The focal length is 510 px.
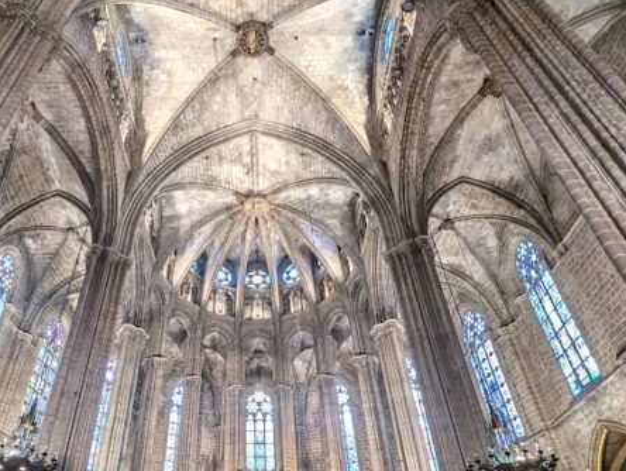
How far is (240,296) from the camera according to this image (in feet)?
77.6

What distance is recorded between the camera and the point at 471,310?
2045cm

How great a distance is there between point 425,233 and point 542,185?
11.9 ft

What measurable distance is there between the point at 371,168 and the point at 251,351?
11.6 metres

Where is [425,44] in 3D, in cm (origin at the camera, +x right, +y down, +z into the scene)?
(276, -488, 1487)

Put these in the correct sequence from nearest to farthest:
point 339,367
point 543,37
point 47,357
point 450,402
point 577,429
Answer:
point 543,37 → point 450,402 → point 577,429 → point 47,357 → point 339,367

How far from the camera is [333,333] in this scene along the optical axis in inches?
953

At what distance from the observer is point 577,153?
25.4 ft

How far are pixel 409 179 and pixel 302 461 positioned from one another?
1306 cm

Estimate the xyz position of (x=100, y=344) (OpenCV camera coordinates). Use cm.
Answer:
(-535, 275, 1201)

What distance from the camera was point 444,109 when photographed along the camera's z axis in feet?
53.0

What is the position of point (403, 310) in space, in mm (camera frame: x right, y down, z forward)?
(2296, 2050, 13979)

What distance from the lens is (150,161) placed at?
55.3 ft

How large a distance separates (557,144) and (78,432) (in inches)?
415

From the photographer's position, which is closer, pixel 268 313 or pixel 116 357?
pixel 116 357

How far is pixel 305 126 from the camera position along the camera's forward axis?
18.8m

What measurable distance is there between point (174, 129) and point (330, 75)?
5.47 m

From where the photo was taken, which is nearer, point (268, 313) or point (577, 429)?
point (577, 429)

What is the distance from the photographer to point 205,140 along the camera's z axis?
18.3 meters

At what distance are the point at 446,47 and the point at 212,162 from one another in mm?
9333

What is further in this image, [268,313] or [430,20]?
[268,313]

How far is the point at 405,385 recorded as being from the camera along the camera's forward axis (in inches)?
671

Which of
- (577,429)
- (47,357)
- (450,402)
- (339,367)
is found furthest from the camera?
(339,367)
